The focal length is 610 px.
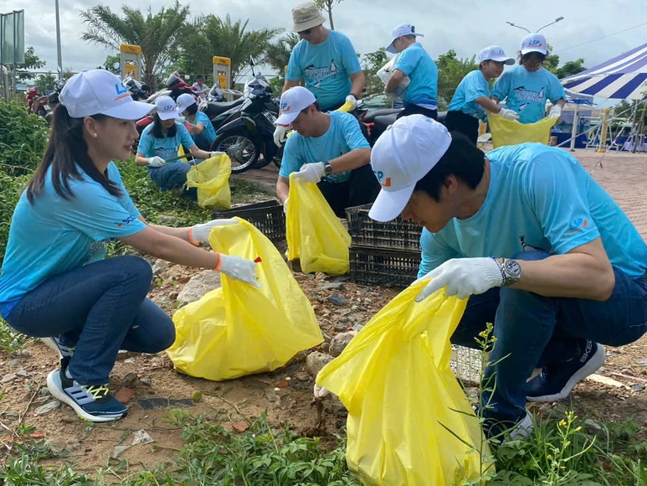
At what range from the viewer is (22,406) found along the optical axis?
2.34m

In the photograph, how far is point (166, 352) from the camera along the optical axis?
2722 mm

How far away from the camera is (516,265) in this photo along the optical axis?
5.44 ft

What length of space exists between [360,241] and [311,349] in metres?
0.98

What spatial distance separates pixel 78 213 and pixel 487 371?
4.87 ft

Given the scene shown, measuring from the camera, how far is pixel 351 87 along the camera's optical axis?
4.62m

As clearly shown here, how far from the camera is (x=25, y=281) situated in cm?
228

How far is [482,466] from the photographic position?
156cm

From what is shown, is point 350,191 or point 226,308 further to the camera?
point 350,191

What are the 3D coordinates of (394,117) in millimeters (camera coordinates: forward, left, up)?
(6169, -716, 1251)

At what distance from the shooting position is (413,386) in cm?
157

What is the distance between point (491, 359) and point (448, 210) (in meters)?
0.50

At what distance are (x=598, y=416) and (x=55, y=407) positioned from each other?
6.45ft

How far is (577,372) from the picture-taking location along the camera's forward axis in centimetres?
217

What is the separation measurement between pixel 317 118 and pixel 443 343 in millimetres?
2376

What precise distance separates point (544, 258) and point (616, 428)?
0.59 m

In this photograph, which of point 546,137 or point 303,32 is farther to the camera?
point 546,137

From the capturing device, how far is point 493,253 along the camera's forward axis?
1920 mm

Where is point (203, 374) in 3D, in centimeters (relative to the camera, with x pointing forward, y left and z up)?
(253, 49, -54)

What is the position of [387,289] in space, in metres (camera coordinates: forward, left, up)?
(3.58, -0.37, -0.27)

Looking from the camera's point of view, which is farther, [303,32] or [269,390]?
[303,32]

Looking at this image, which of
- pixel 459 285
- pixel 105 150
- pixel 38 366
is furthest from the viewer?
pixel 38 366

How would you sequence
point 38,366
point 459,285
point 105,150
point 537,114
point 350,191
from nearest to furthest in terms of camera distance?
point 459,285 → point 105,150 → point 38,366 → point 350,191 → point 537,114
